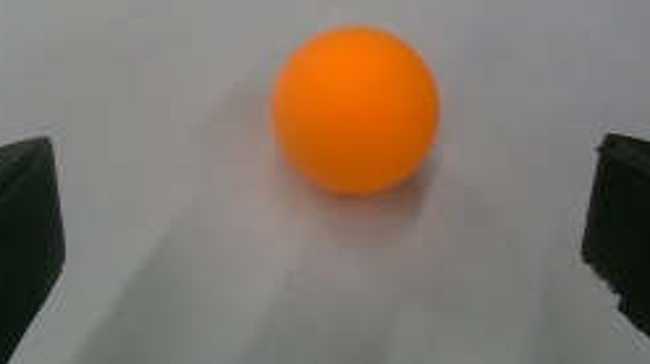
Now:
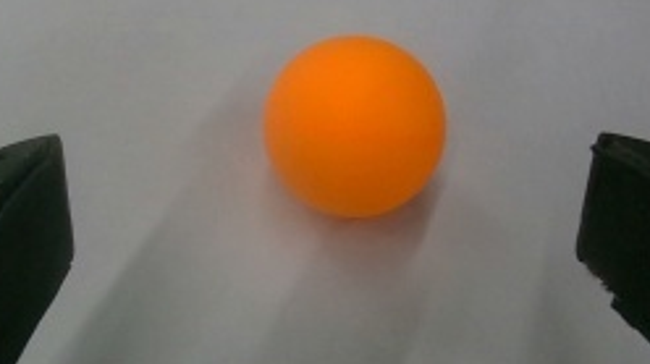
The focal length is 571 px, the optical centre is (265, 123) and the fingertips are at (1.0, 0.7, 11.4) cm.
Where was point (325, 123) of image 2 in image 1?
[329, 106]
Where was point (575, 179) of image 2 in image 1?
[576, 175]
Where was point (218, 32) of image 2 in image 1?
[225, 31]
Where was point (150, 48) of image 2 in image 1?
[158, 48]
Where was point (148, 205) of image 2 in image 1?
[158, 196]
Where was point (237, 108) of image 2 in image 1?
[245, 100]
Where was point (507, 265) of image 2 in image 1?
[501, 244]
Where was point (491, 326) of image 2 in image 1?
[486, 300]
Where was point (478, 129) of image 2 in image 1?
[472, 118]
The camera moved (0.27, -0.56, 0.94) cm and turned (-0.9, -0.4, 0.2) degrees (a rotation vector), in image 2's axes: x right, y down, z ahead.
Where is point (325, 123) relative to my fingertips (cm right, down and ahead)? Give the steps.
In image 1: (329, 106)
Lens distortion: small
Corrected for the turn = (329, 106) rotated by (0.9, 0.4, -0.2) degrees = (333, 97)
Parallax in y = 97 − 123 = -26 px
Pixels from centre = 97 − 123 = -26 px
Depth = (focal length × move down − pixels from centre × move ahead) ÷ parallax = (571 × (-0.56) − (-26) × 0.94) ÷ (-26) = (-319.76 − (-24.44)) ÷ (-26) = -295.32 ÷ (-26) = 11.4 cm
Right of the camera = (x − centre x) × depth ÷ focal length = (325 − 265) × 11.4 ÷ 571 = 1.2 cm
Down from the camera = (y − centre y) × depth ÷ focal length = (123 − 123) × 11.4 ÷ 571 = 0.0 cm
Offset = (right, down, depth) − fingertips = (1.2, 0.0, 11.4) − (1.0, 0.7, 11.4) = (0.2, -0.7, 0.0) cm
If I closed now, would that point be between the fingertips? yes
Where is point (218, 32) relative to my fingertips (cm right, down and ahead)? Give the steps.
In image 1: (225, 31)
Lens distortion: small
Corrected for the turn = (225, 31) rotated by (0.9, 0.4, -0.2) degrees = (229, 22)
Parallax in x = 229 − 218 = 11 px
Pixels from centre = 229 − 265 = -36 px
Depth = (focal length × move right − pixels from centre × move ahead) ÷ parallax = (571 × 0.27 − (-36) × 0.94) ÷ 11 = (154.17 − (-33.84)) ÷ 11 = 188.01 ÷ 11 = 17.1 cm
Right of the camera = (x − centre x) × depth ÷ focal length = (218 − 265) × 17.1 ÷ 571 = -1.4 cm
Down from the camera = (y − centre y) × depth ÷ focal length = (32 − 123) × 17.1 ÷ 571 = -2.7 cm
Offset = (right, down, depth) − fingertips = (-1.4, -2.7, 17.1) − (1.0, 0.7, 11.4) = (-2.4, -3.4, 5.7) cm
If I closed now, would that point be between the fingertips? no
